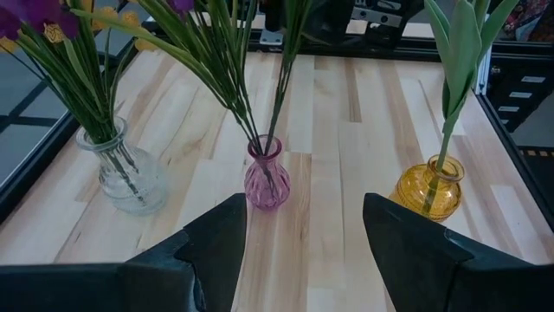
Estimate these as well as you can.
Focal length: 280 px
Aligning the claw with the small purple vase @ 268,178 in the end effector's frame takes 1 inch to the left and 3 inches down.
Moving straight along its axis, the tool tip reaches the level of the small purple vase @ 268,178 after 8 inches.
